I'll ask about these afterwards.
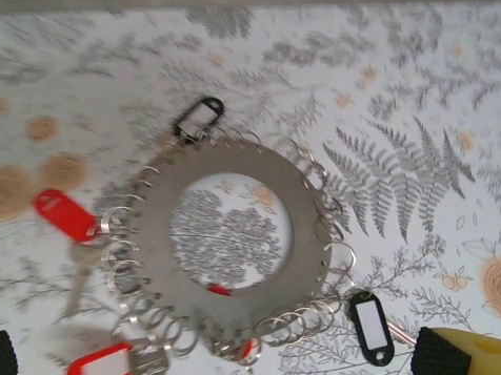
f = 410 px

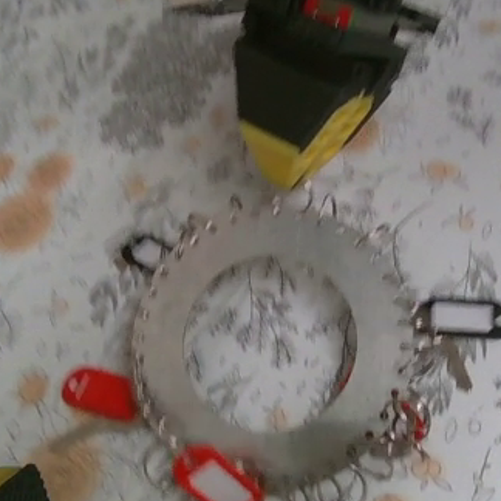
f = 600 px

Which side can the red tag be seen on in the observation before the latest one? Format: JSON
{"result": "left"}
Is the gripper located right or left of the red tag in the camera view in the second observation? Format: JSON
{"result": "right"}
